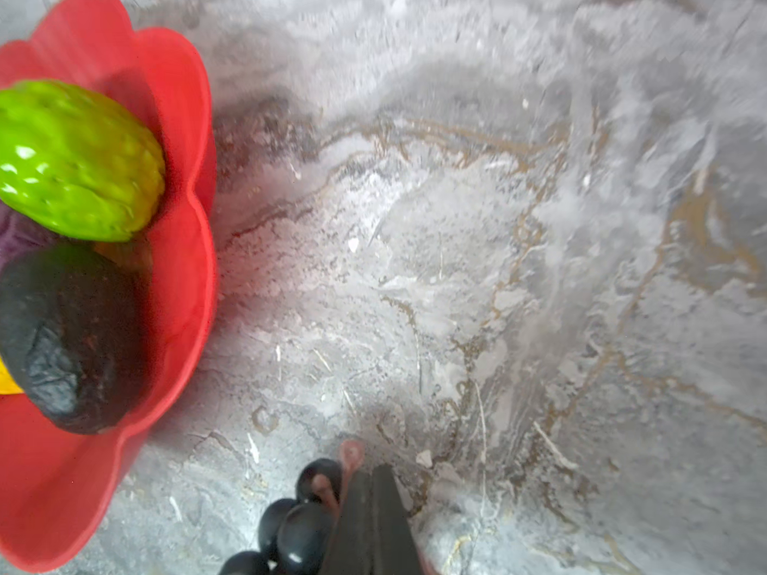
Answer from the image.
Q: Would pushing the dark avocado toward the gripper mean moving it rightward in the camera's view?
A: yes
Q: Looking at a transparency of this image from its reverse side, is the red fruit bowl near (x=16, y=482) to the left or right?
A: right
Q: With y growing downward, would a filter keeping objects whose y is greater than the y of the bumpy green ball keep the dark avocado?
A: yes
Q: Which side, right or left, should the arm veer to deliberately nudge the red fruit bowl near (x=16, y=482)?
A: left
